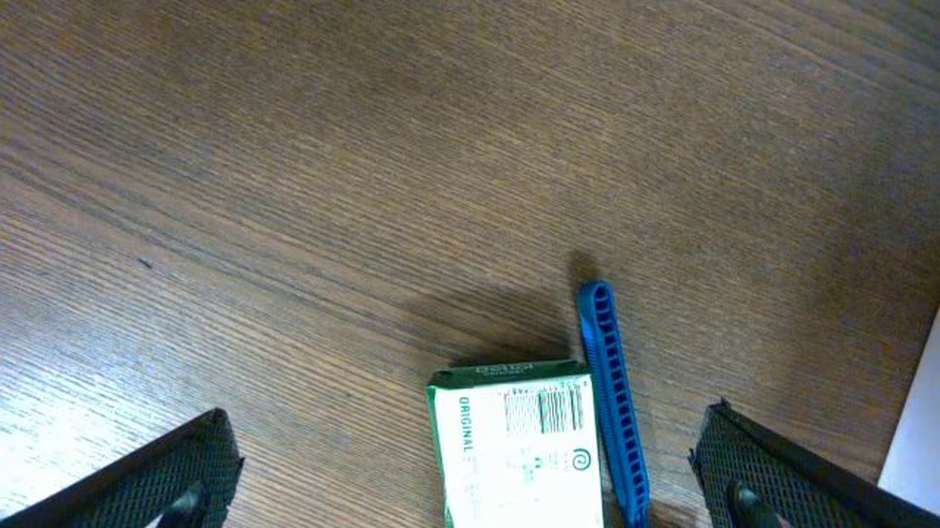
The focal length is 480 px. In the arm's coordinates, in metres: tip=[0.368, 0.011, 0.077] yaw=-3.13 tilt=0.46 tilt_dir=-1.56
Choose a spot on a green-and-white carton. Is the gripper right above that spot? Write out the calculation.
Green-and-white carton: at (514, 427)
Going straight down, the gripper lands at: (469, 357)
Error right in the image ≈ 0.015 m
Error up in the image ≈ -0.019 m
Image right, in the arm's axes = (cos(yaw), sin(yaw)) = (cos(-3.13), sin(-3.13)) = (-1.000, -0.012)
Image up, in the arm's axes = (-sin(yaw), cos(yaw)) = (0.012, -1.000)
Move = error right × image right + error up × image up = 0.015 × (-1.000, -0.012) + (-0.019) × (0.012, -1.000) = (-0.015, 0.019) m
Goal = tip + move = (0.368, 0.011) + (-0.015, 0.019) = (0.353, 0.030) m
Distance to move = √((-0.015)² + 0.019²) = 0.024 m
Lined up (within 0.02 m)? 0.024 ≥ 0.02, so no
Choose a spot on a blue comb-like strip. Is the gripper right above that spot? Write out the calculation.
Blue comb-like strip: at (595, 295)
Going straight down, the gripper lands at: (469, 357)
Error right in the image ≈ 0.046 m
Error up in the image ≈ 0.022 m
Image right, in the arm's axes = (cos(yaw), sin(yaw)) = (cos(-3.13), sin(-3.13)) = (-1.000, -0.012)
Image up, in the arm's axes = (-sin(yaw), cos(yaw)) = (0.012, -1.000)
Move = error right × image right + error up × image up = 0.046 × (-1.000, -0.012) + 0.022 × (0.012, -1.000) = (-0.046, -0.023) m
Goal = tip + move = (0.368, 0.011) + (-0.046, -0.023) = (0.322, -0.012) m
Distance to move = √((-0.046)² + (-0.023)²) = 0.051 m
Lined up (within 0.02 m)? 0.051 ≥ 0.02, so no
